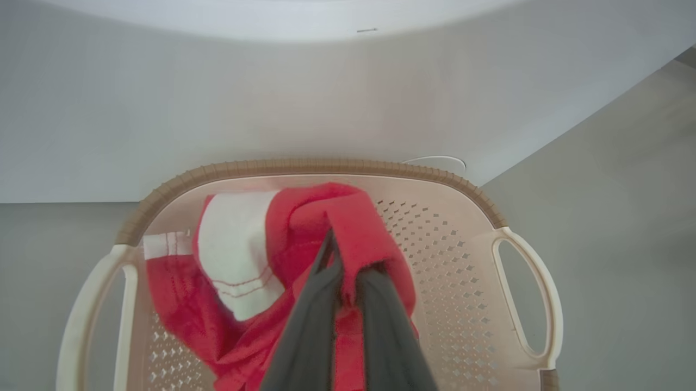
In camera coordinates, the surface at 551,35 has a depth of 14.1 cm.
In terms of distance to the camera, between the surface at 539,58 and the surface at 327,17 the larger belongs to the surface at 539,58.
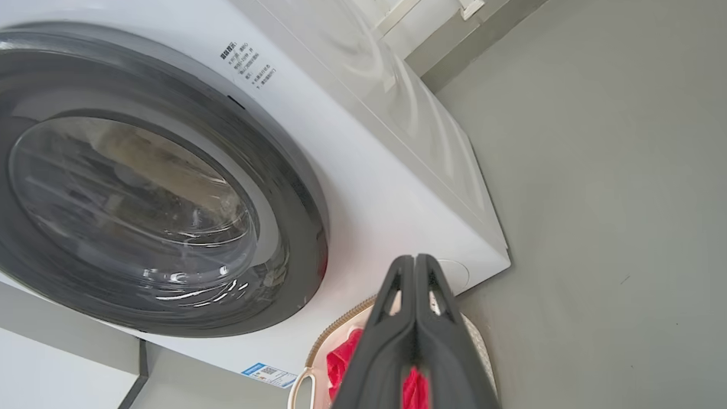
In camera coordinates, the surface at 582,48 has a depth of 77.7 cm.
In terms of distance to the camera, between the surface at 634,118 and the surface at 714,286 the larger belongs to the surface at 634,118.
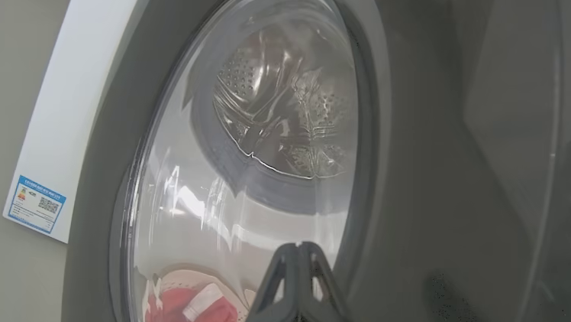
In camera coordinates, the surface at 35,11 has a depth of 102.8 cm.
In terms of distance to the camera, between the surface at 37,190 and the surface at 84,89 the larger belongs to the surface at 37,190.
